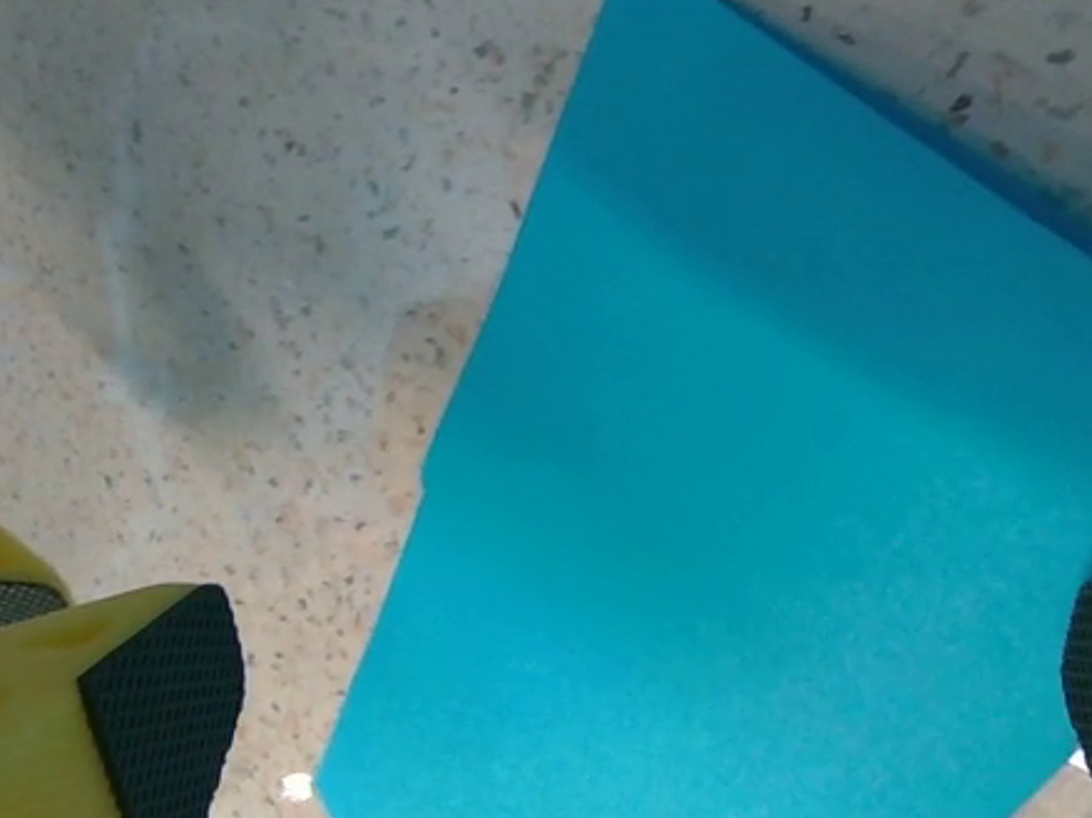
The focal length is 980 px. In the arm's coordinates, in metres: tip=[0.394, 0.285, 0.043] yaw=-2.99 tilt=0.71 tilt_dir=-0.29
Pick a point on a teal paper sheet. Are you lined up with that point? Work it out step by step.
Teal paper sheet: at (802, 433)
Going straight down, the gripper lands at: (814, 519)
Error right in the image: about -0.001 m
Error up in the image: about 0.010 m
Image right, in the arm's axes = (cos(yaw), sin(yaw)) = (cos(-2.99), sin(-2.99)) = (-0.989, -0.151)
Image up, in the arm's axes = (-sin(yaw), cos(yaw)) = (0.151, -0.989)
Move = error right * image right + error up * image up = -0.001 * (-0.989, -0.151) + 0.010 * (0.151, -0.989) = (0.002, -0.010) m
Goal = tip + move = (0.394, 0.285) + (0.002, -0.010) = (0.396, 0.275) m
Distance to move = sqrt(0.002^2 + (-0.010)^2) = 0.010 m
Lined up (within 0.02 m)? 0.010 < 0.02, so yes
